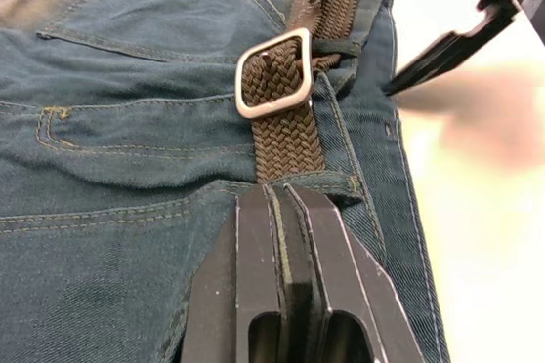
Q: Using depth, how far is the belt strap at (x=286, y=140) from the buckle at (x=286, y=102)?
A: 20 millimeters
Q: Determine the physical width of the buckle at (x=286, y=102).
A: 44 millimeters
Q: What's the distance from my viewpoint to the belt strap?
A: 199 millimeters
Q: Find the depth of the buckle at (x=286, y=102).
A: 201 millimeters
